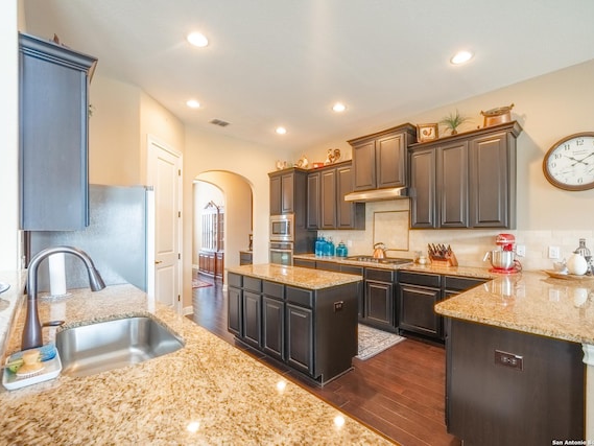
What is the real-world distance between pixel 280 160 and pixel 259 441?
5.63 meters

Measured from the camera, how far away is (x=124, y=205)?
215 cm

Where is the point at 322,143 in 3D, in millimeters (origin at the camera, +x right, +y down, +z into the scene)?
(499, -1535, 5402)

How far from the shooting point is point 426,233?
3.76 m

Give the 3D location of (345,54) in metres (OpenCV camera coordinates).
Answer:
(0.46, -1.58, 2.61)

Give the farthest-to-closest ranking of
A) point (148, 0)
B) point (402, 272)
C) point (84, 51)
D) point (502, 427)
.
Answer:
point (402, 272) > point (84, 51) > point (148, 0) > point (502, 427)

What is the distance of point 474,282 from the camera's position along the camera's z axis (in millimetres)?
2804

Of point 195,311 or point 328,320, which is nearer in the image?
point 328,320

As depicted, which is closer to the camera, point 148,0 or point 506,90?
point 148,0

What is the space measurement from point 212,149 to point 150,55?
2.24 m

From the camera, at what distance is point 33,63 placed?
142cm

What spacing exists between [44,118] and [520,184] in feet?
13.1

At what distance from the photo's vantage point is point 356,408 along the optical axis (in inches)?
81.8

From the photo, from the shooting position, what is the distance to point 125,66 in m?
2.90

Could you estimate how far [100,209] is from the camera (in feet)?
6.81

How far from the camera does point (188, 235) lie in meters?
4.73

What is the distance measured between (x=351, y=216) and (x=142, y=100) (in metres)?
3.19

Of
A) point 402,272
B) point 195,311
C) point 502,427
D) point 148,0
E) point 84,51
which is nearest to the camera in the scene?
point 502,427

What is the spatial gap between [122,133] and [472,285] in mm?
4182

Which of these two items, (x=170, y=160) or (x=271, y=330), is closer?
(x=271, y=330)

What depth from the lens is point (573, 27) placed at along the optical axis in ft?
7.13

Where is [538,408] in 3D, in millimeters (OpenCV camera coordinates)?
(1173, 902, 1309)

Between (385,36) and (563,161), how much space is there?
7.13 feet
